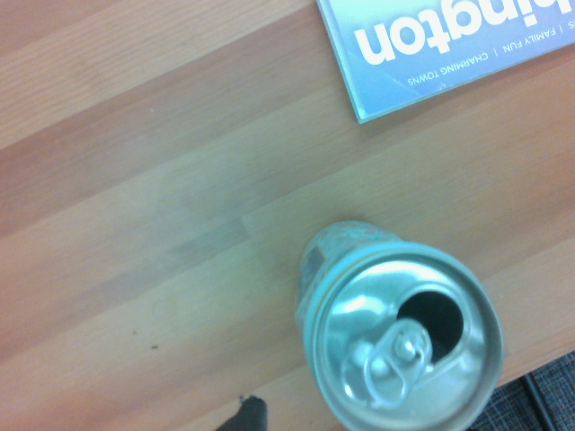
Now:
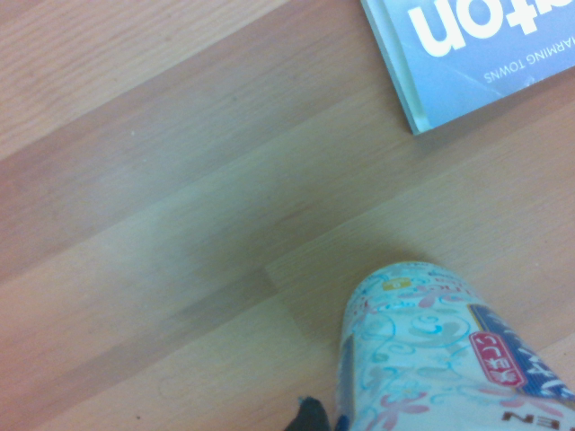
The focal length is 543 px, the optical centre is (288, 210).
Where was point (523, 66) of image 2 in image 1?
[437, 76]
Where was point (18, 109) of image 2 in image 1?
[69, 88]
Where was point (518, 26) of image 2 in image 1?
[436, 47]
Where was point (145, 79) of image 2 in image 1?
[162, 72]
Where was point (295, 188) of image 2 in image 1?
[268, 158]
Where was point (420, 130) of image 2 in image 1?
[362, 119]
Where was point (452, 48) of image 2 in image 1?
[385, 59]
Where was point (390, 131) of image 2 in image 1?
[341, 120]
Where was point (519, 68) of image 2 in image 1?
[434, 77]
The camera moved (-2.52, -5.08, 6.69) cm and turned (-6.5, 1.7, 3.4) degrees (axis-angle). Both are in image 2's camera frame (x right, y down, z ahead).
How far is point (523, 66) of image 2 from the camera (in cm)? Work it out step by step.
Same point in image 1: (437, 76)
Lens distortion: small
With the camera's turn undone = (437, 76) rotated by (6.5, -1.7, -3.4) degrees = (415, 1)
Shift in x = 415 - 523 = -108 px
Pixels from centre = 415 - 288 = 127 px
Depth = (focal length * move right - pixels from centre * move ahead) / shift = (543 * (-2.52) - 127 * 6.69) / (-108) = (-1368.36 - 849.63) / (-108) = -2217.99 / (-108) = 20.5 cm
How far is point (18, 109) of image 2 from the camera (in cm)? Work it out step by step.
Same point in image 1: (69, 88)
Lens distortion: small
With the camera's turn undone = (69, 88) rotated by (6.5, -1.7, -3.4) degrees = (34, 34)
Shift in y = 34 - 109 = -75 px
Pixels from centre = 34 - 210 = -176 px
Depth = (focal length * move down - pixels from centre * move ahead) / shift = (543 * (-5.08) - (-176) * 6.69) / (-75) = (-2758.44 - (-1177.44)) / (-75) = -1581 / (-75) = 21.1 cm
